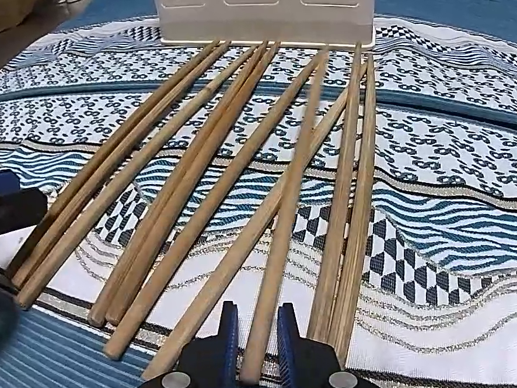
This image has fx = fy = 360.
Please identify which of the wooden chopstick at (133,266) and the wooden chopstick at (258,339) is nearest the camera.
The wooden chopstick at (258,339) is nearer.

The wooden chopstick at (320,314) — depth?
I'd say 12.9 cm.

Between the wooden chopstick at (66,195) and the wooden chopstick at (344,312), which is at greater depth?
The wooden chopstick at (66,195).

